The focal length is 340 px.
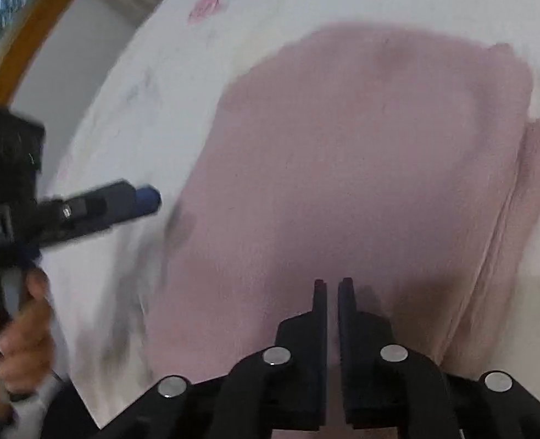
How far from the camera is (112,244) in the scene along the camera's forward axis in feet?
1.557

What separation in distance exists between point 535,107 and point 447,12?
5.61 inches

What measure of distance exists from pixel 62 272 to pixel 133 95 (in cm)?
40.3

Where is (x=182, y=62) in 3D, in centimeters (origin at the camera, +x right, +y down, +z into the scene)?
(-17.0, -27.8, 55.2)

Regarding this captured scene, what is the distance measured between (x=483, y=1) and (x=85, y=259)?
2.194 feet

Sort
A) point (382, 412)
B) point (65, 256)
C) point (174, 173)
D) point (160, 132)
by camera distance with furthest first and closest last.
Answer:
point (65, 256) → point (160, 132) → point (174, 173) → point (382, 412)

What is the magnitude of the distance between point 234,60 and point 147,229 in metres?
0.253

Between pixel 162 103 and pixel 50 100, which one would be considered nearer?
pixel 162 103

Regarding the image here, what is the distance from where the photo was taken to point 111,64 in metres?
1.172

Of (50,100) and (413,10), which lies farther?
(50,100)

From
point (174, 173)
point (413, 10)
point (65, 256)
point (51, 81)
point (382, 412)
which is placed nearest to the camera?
point (382, 412)

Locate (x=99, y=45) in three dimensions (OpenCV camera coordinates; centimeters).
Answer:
(-72.6, -67.6, 111.0)

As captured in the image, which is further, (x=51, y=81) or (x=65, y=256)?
(x=51, y=81)

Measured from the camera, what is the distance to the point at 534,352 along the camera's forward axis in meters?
0.125

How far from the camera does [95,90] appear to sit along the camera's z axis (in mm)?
1170

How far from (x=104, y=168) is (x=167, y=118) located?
214mm

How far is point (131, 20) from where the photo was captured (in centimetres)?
115.1

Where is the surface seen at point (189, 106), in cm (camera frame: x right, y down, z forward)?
(-12.1, -16.0, 45.9)

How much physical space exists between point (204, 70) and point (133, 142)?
0.186 m

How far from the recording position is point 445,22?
0.236 metres

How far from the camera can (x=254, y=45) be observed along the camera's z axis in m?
0.411

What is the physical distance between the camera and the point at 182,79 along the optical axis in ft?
1.695

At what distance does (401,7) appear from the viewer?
27.7cm
